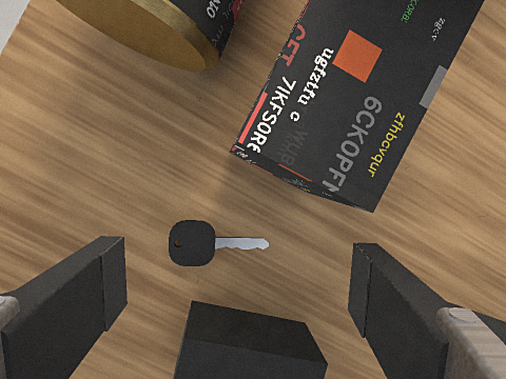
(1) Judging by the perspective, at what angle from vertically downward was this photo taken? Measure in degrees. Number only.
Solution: 7
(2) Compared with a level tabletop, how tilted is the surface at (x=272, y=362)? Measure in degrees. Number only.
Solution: 0
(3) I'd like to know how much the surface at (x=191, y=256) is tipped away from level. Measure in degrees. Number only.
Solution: 0
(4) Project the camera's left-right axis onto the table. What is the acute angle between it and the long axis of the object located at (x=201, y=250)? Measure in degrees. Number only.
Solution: 2
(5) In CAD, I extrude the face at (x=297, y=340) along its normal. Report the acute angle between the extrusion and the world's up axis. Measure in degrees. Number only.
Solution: 90
